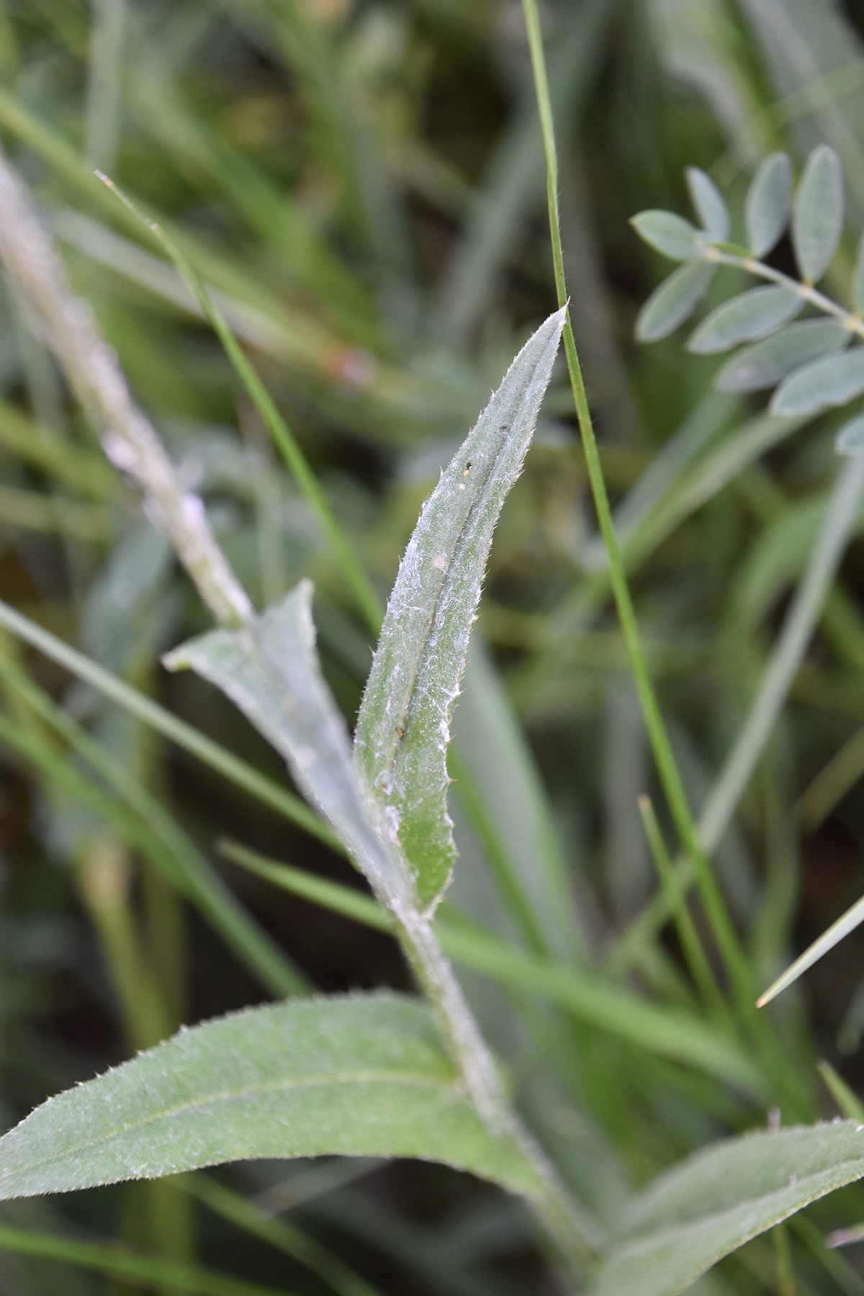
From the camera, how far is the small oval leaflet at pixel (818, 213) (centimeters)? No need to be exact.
15
